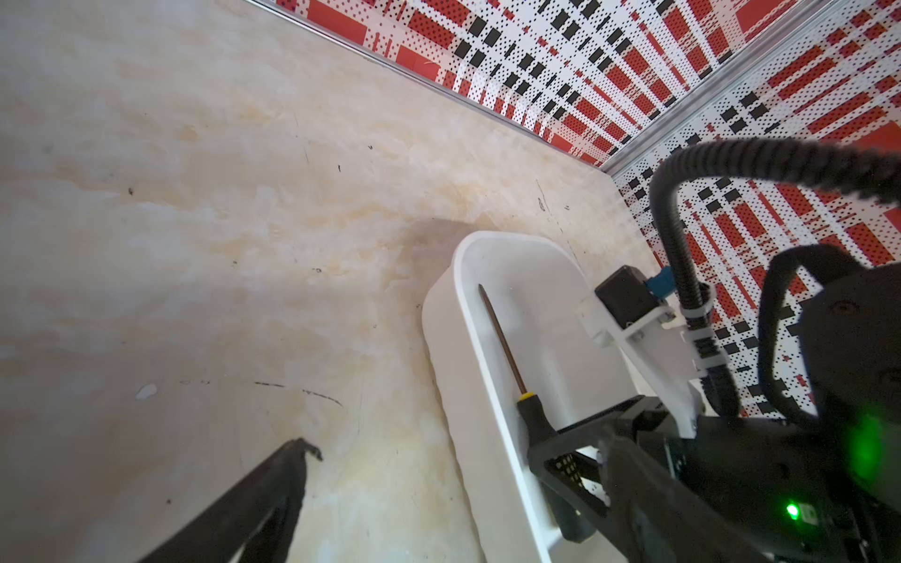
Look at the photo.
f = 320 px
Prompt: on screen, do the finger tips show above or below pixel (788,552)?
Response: above

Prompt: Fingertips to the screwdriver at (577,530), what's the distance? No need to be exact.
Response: ~18 cm

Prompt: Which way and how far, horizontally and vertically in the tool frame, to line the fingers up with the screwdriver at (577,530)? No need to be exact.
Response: 8 cm to the right, 15 cm down

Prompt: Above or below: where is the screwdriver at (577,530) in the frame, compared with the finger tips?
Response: below

